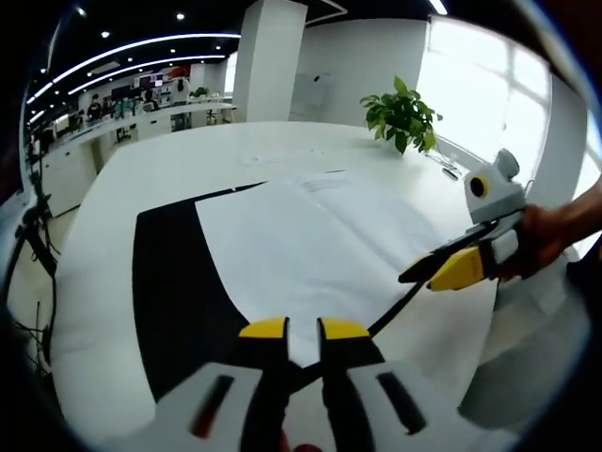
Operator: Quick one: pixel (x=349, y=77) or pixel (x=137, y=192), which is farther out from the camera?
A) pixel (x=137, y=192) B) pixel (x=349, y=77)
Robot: B)
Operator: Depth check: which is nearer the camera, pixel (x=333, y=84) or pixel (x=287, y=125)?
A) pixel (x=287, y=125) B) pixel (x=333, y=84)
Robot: A)
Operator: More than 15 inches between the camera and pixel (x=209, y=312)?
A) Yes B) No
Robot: B)
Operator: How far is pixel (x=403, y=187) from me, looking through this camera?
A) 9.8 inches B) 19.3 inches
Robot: B)
